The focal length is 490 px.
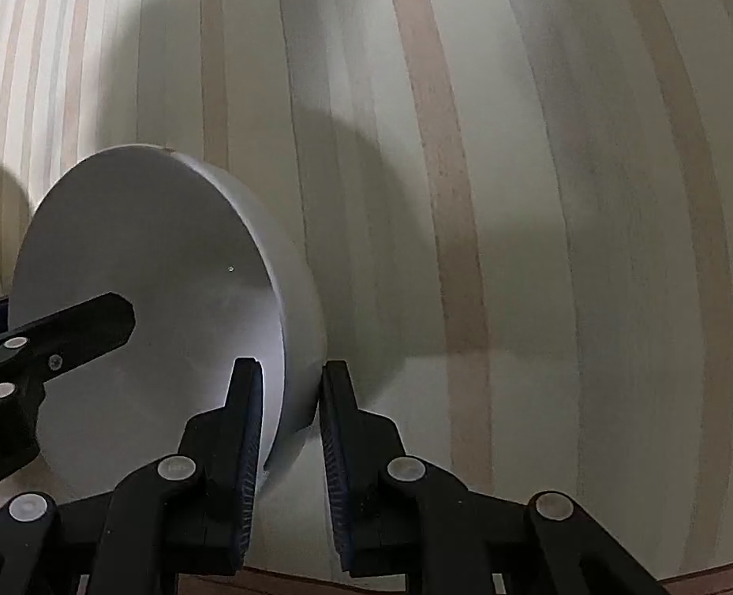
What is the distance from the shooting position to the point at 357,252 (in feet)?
0.509

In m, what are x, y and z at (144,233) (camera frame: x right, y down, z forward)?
(-0.079, -0.022, 0.157)

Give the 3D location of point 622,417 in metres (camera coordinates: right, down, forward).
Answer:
(0.079, 0.038, 0.129)

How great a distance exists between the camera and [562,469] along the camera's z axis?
0.136 metres

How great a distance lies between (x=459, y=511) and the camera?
69 mm

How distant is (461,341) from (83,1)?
27.0 cm

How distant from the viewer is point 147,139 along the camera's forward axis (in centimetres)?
18.4

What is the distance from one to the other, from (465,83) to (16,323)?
178mm

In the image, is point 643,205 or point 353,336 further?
point 353,336

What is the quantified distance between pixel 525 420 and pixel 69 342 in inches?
5.47

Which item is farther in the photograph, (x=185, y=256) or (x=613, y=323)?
(x=185, y=256)

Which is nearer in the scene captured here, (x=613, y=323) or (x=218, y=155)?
(x=613, y=323)

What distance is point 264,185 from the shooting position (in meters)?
0.166

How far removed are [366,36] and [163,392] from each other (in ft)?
0.500

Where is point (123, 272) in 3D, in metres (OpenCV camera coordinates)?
(-0.089, -0.008, 0.160)

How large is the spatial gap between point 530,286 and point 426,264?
33 millimetres

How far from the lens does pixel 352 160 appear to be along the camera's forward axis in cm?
15.4

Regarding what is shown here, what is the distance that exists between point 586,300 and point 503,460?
55 millimetres

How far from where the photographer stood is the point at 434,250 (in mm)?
147

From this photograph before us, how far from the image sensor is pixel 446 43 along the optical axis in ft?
0.459

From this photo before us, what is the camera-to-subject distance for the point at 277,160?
6.42 inches
